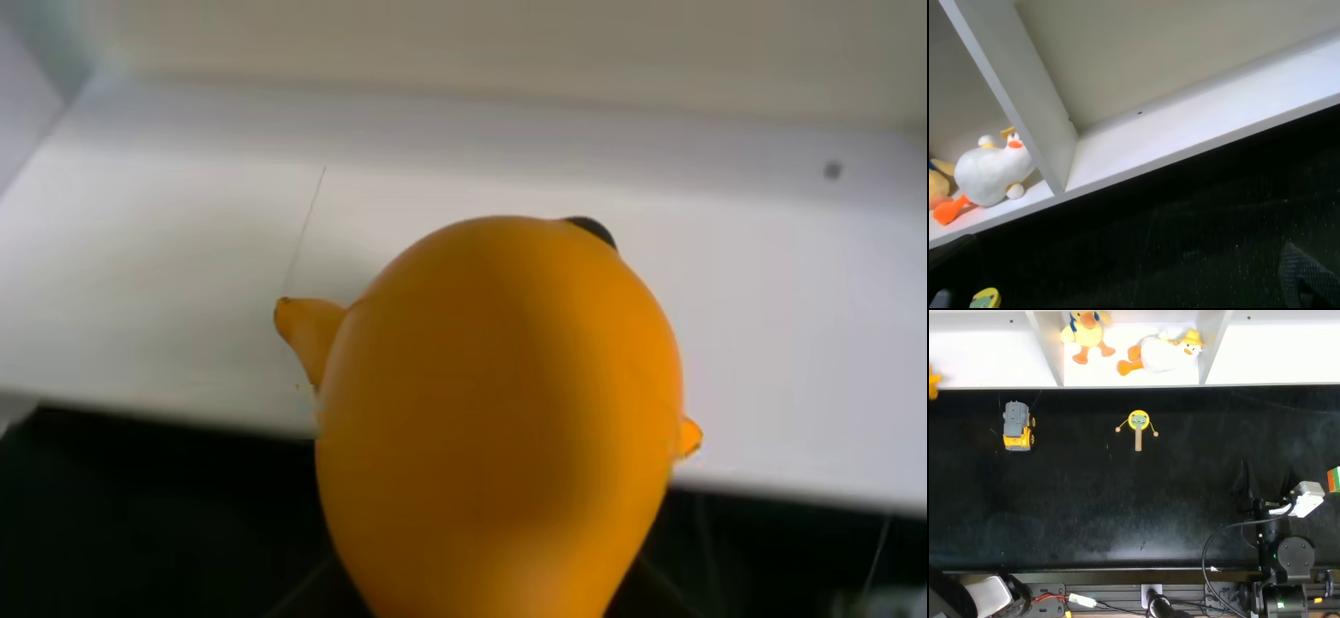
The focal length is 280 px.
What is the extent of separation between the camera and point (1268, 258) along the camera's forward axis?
0.869 ft

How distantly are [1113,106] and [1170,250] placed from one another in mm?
270

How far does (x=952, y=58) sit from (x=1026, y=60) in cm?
13.3

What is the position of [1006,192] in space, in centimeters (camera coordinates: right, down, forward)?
(-16.3, 5.0, 34.5)

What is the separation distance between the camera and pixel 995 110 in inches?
16.90

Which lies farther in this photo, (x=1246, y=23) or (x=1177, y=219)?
(x=1246, y=23)

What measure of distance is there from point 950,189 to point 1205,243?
16.08 inches

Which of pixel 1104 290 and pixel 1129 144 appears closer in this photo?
pixel 1104 290

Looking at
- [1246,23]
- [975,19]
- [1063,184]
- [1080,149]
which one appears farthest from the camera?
[1246,23]

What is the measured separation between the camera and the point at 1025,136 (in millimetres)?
283

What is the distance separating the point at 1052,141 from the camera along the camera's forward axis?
34.1 cm

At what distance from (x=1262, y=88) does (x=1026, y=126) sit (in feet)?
0.972

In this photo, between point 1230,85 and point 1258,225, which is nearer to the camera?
point 1258,225

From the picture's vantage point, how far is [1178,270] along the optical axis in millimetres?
286

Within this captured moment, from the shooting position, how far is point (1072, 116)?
0.483m

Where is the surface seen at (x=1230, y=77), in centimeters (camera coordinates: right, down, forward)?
(15.1, -12.1, 45.4)

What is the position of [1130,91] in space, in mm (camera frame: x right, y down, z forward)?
(-7, -106, 481)

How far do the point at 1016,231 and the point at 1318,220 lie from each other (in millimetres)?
408

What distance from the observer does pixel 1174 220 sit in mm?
348

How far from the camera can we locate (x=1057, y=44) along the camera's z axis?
16.90 inches

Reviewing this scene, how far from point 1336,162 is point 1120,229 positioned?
26.8 cm

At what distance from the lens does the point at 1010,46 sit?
317 mm

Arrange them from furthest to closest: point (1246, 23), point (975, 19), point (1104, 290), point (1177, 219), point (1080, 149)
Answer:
point (1246, 23), point (1080, 149), point (1177, 219), point (1104, 290), point (975, 19)
